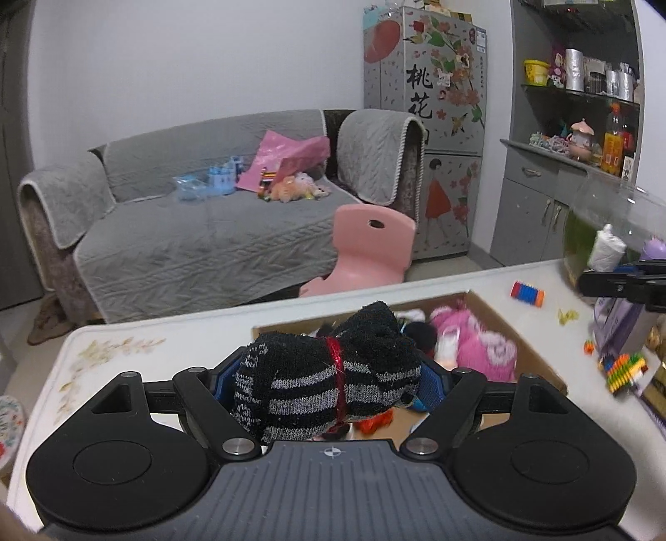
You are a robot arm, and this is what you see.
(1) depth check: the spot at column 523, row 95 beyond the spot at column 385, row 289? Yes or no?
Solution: Yes.
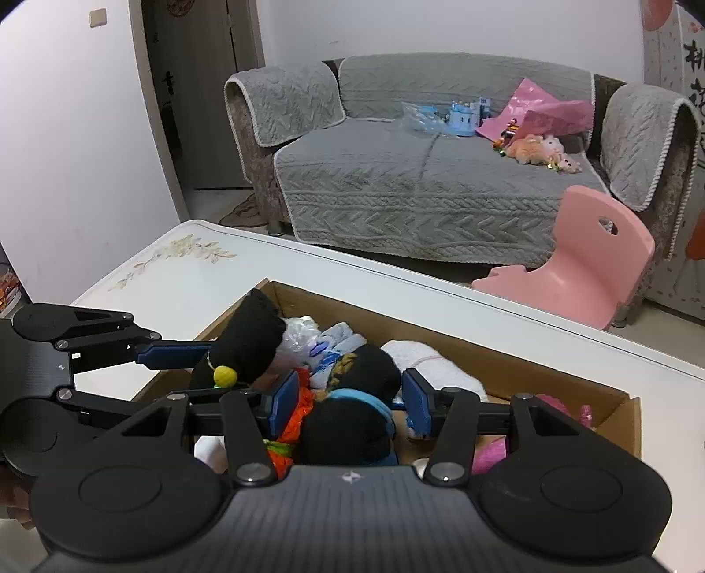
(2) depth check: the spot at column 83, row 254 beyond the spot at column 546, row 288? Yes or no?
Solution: Yes.
